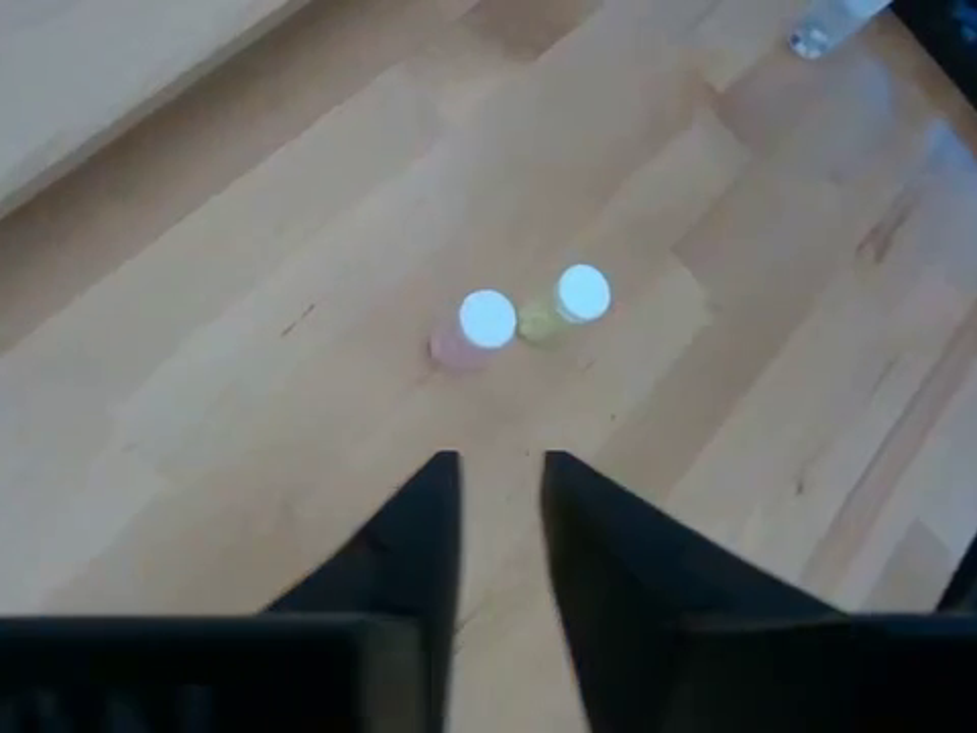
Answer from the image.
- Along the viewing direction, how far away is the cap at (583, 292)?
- 311 millimeters
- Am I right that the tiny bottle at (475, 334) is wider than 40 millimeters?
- no
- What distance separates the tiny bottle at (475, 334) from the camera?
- 293 millimeters
